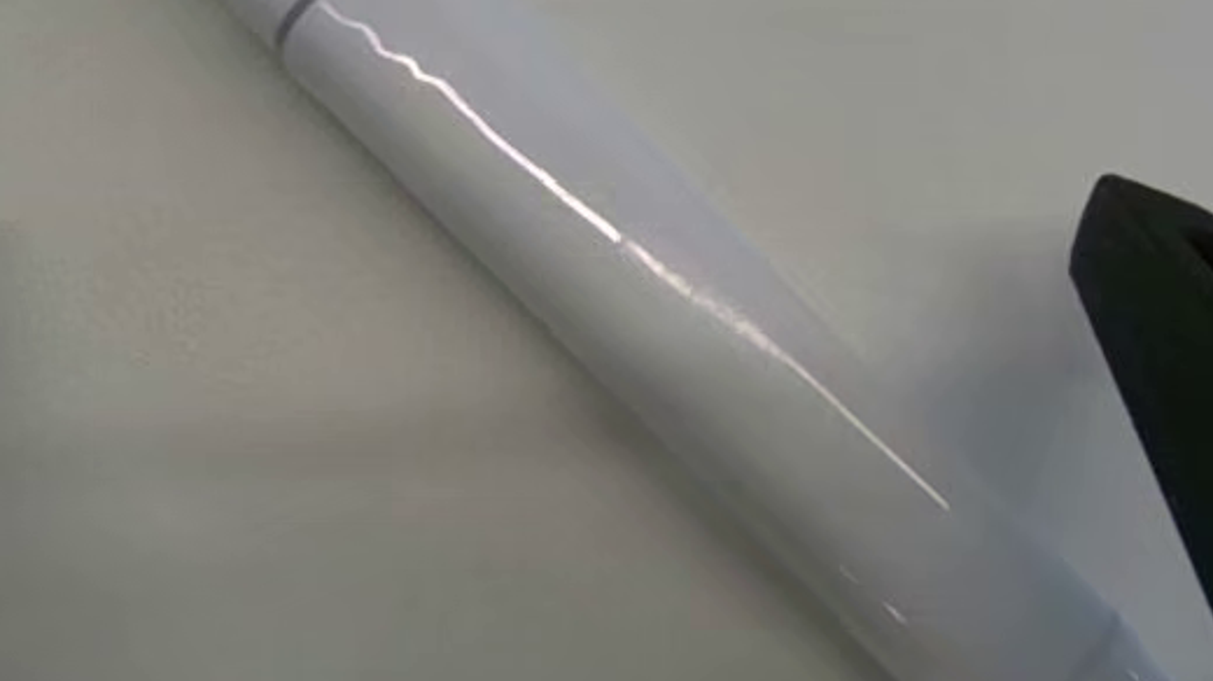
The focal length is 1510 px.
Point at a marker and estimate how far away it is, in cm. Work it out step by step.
Location: (418, 50)
Edges: (647, 423), (787, 283)
Span in pixels = √((787 − 647)² + (423 − 283)²) = 198 px
Actual span ≈ 1.6 cm
Distance = focal length × actual span / span in pixels = 1510 × 1.6 / 198 = 12.2 cm
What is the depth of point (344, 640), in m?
0.126
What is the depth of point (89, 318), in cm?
13.0
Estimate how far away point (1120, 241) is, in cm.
11.0
